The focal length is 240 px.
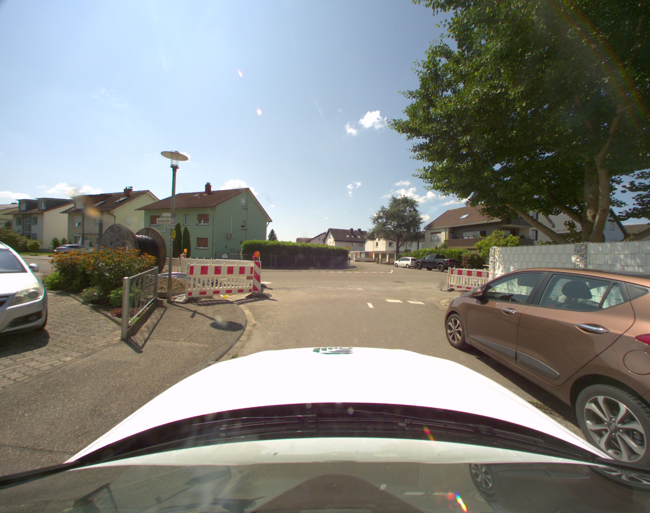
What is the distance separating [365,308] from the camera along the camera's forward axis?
22.6 feet

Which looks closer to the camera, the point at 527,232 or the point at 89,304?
the point at 89,304

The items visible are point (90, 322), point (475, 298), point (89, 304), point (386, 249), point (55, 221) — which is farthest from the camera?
point (386, 249)

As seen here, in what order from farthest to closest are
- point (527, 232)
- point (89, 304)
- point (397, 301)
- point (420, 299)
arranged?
1. point (527, 232)
2. point (420, 299)
3. point (397, 301)
4. point (89, 304)

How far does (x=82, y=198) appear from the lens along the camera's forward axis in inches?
1445

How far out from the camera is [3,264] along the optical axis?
487 cm

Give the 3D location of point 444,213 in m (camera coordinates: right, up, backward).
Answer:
(21.49, 7.64, -45.42)

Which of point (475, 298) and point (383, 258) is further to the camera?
point (383, 258)

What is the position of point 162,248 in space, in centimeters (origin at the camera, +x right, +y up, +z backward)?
(-770, 30, -1117)

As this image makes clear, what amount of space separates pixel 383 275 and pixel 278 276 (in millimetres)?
7589

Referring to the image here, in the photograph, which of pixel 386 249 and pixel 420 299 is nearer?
pixel 420 299

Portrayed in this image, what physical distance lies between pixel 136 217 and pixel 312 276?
1427 inches

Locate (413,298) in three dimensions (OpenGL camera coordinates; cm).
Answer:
(313, -160, -908)

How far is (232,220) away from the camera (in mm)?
29783

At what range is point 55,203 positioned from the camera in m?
41.0

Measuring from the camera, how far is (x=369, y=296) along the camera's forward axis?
903cm

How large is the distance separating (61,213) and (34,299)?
5574cm

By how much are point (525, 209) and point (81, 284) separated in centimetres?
1293

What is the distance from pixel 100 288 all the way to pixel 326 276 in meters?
10.7

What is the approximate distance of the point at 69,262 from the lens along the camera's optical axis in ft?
24.2

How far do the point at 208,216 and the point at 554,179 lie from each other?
2910cm

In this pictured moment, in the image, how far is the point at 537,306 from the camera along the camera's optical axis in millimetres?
2702

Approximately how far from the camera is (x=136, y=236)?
10183 mm
